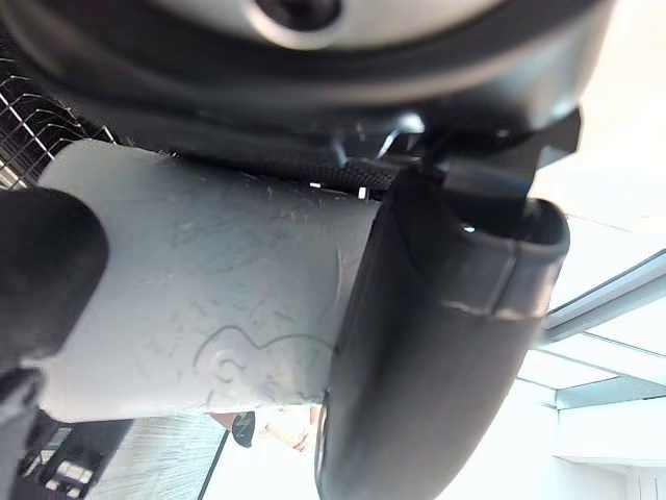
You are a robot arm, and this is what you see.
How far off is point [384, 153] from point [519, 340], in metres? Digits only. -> 0.044
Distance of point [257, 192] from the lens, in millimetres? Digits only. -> 84
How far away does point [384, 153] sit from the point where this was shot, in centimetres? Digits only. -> 6.2
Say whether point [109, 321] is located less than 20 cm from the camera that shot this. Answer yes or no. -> yes
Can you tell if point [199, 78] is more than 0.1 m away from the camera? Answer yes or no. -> no
